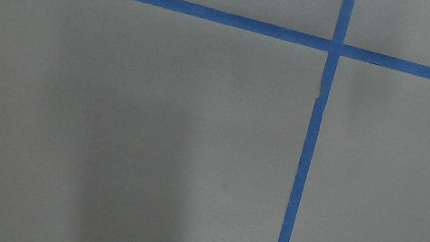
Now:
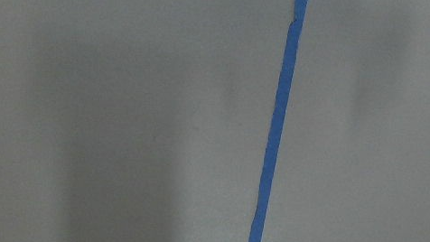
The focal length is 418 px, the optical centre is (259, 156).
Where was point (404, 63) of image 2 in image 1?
[414, 140]
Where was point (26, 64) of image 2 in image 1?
[77, 118]
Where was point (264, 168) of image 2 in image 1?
[283, 225]
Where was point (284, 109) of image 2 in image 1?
[305, 174]
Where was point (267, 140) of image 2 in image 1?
[288, 200]
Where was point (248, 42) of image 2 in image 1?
[278, 113]
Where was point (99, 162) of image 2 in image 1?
[134, 210]
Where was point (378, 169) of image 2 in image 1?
[387, 233]
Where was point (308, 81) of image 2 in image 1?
[328, 150]
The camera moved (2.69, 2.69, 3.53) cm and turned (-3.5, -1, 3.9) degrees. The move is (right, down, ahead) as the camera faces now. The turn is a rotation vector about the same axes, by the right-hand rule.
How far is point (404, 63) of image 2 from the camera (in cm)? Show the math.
In image 1: (414, 140)
Lens distortion: small
Without the rotation = (414, 140) rotated by (3.5, 1, -3.9) degrees = (421, 103)
Disparity in y = 103 - 63 = 40 px
Pixels from centre = 103 - 156 = -53 px
Depth = (focal length * move down - pixels from centre * move ahead) / disparity = (418 * 2.69 - (-53) * 3.53) / 40 = (1124.42 - (-187.09)) / 40 = 1311.51 / 40 = 32.8 cm
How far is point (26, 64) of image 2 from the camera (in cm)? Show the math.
In image 1: (77, 118)
Lens distortion: small
Without the rotation = (77, 118) rotated by (3.5, 1, -3.9) degrees = (81, 105)
Disparity in x = 81 - 26 = 55 px
Pixels from centre = 81 - 259 = -178 px
Depth = (focal length * move right - pixels from centre * move ahead) / disparity = (418 * 2.69 - (-178) * 3.53) / 55 = (1124.42 - (-628.34)) / 55 = 1752.76 / 55 = 31.9 cm
